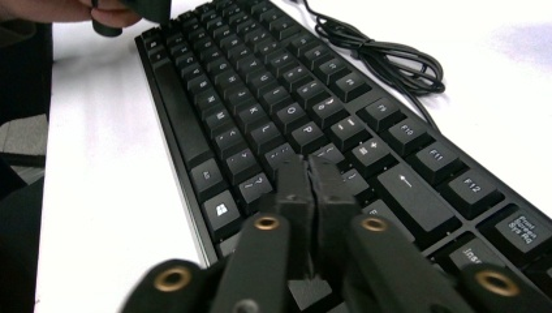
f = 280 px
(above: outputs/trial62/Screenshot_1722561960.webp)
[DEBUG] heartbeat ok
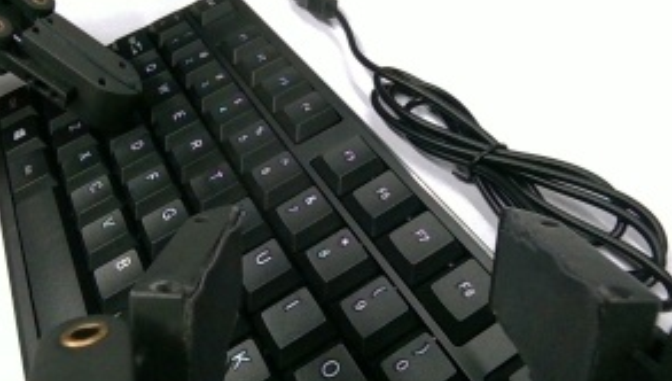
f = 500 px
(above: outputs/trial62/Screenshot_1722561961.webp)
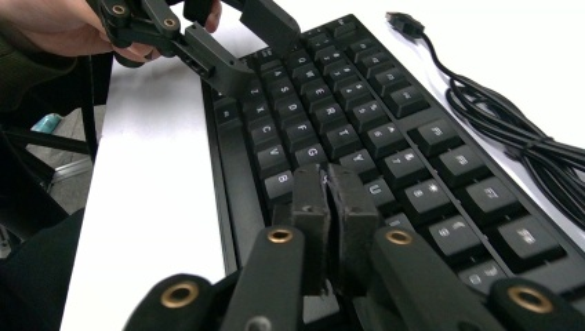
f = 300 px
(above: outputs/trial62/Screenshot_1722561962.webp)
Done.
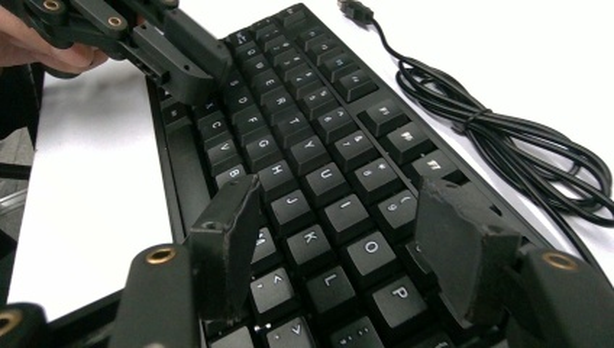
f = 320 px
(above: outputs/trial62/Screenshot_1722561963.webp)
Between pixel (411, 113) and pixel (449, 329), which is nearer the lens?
Pixel (449, 329).
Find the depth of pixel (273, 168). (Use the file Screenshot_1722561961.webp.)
16.3 centimetres.
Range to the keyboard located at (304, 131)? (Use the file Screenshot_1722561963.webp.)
15.7 centimetres.
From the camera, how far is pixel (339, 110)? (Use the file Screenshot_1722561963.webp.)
15.9 centimetres.
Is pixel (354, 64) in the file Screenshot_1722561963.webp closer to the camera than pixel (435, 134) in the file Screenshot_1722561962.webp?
No.
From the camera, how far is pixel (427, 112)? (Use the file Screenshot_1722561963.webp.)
17.4 centimetres.
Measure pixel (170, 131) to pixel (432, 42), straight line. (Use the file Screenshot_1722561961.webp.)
12.2 centimetres.
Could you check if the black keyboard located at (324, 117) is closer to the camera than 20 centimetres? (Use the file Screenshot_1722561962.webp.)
Yes.
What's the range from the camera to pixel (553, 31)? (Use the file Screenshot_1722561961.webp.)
22.2 centimetres.
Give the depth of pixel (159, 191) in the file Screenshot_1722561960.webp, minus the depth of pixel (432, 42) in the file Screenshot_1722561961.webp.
-5.7 centimetres.
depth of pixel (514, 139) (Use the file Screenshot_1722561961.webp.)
18.6 centimetres.
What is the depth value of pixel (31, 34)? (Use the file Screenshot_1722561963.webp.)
16.5 centimetres.
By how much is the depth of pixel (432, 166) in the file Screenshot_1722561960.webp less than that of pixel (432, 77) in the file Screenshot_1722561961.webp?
8.8 centimetres.
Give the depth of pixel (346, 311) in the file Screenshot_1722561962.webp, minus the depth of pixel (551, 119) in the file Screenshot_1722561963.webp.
-4.5 centimetres.
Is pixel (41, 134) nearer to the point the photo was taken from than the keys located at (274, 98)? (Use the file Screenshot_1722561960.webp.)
No.
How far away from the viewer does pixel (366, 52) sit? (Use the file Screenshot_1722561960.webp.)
20.3 centimetres.
